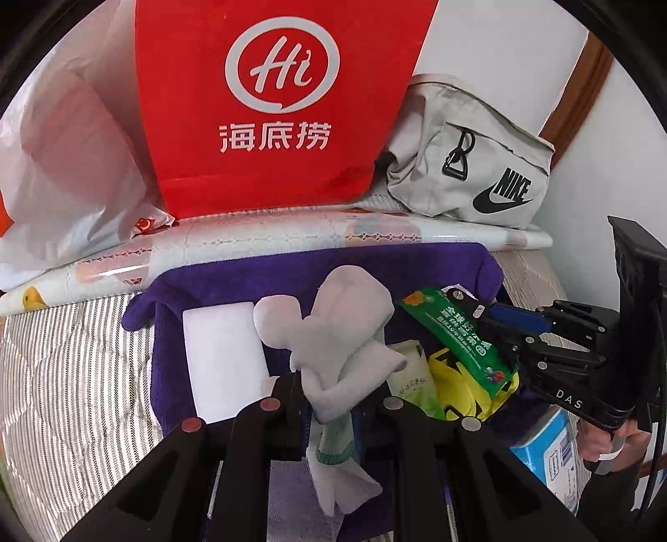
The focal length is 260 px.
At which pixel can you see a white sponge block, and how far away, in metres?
(225, 359), 0.142 metres

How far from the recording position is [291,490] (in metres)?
0.106

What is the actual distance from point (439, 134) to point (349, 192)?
0.426 ft

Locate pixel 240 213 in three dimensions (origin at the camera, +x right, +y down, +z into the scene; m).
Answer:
(-0.092, -0.079, 0.246)

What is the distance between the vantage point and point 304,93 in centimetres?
15.7

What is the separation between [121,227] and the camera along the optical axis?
171mm

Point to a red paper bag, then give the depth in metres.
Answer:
[270,104], 0.159 metres

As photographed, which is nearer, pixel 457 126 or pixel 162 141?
pixel 162 141

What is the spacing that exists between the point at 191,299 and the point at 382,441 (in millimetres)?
157

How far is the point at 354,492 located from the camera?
0.117 meters

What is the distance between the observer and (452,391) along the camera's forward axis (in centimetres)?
16.8

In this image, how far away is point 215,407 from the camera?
126mm

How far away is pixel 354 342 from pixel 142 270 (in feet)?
0.563

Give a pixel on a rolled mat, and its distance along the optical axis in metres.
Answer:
(292, 242), 0.199 metres

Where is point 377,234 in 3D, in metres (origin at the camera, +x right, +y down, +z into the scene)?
(0.044, -0.050, 0.226)

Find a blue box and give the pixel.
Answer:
(550, 454)

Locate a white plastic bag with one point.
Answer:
(62, 166)

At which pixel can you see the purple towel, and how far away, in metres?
[258,288], 0.188 metres

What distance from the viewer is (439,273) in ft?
0.807

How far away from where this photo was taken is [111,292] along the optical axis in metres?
0.161

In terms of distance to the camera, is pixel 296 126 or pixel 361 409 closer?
pixel 361 409

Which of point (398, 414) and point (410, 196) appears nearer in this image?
point (398, 414)

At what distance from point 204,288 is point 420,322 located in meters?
0.180
